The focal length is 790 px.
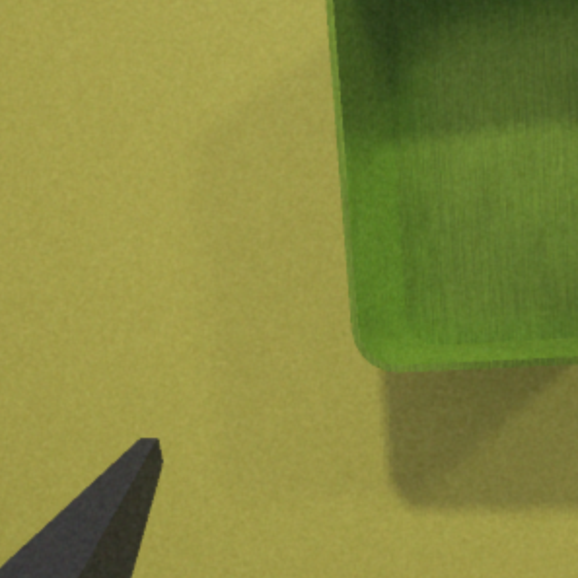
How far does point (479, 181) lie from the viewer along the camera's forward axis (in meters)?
0.34

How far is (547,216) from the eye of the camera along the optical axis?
0.33 meters

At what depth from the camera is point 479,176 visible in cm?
34.2

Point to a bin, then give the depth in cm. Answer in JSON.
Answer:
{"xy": [483, 121], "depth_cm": 34.1}

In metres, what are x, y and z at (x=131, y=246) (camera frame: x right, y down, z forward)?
(-0.077, -0.020, 0.408)

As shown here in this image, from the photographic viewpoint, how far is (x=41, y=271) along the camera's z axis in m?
0.43

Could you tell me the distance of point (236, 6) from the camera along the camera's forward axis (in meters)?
0.38

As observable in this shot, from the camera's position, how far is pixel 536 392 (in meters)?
0.34

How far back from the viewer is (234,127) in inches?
15.20

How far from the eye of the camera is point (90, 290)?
1.369 ft

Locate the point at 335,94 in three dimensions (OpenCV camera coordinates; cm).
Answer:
(1.7, -6.7, 28.4)
